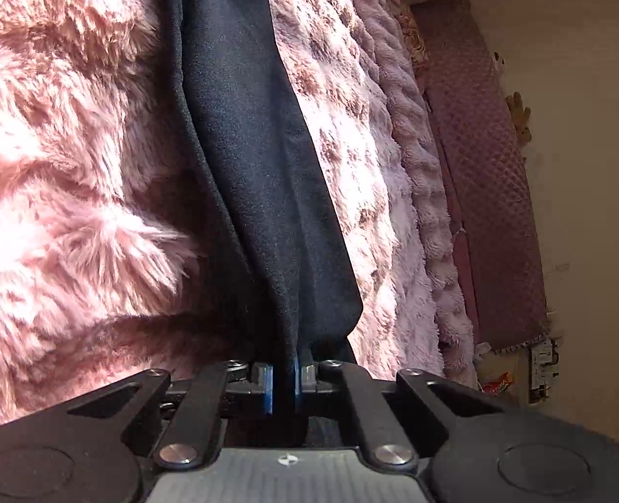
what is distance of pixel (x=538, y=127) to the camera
Approximately 176.3 cm.
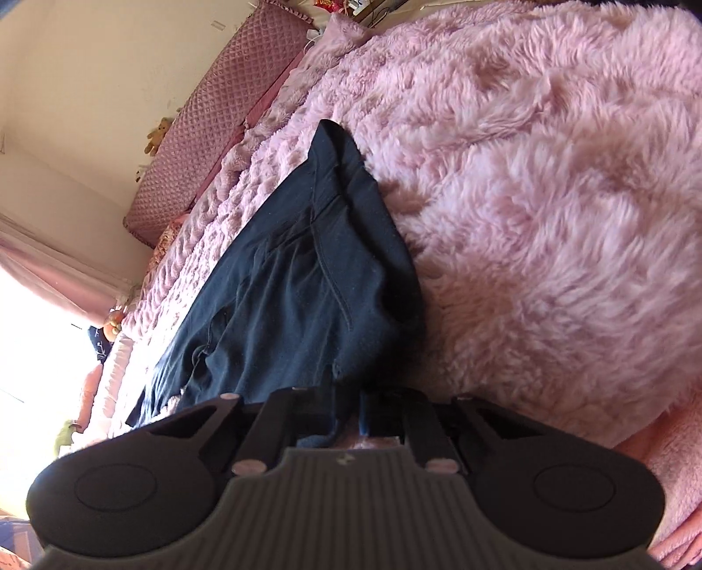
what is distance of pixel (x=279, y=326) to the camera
Approximately 22.0 cm.
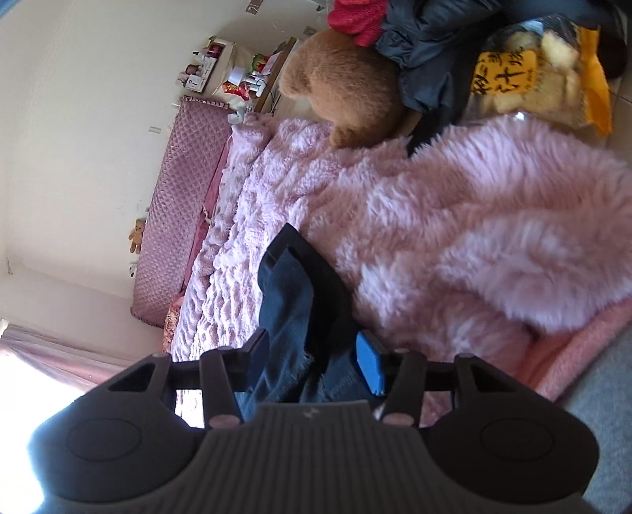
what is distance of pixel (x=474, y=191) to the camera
Approximately 16.4 cm.
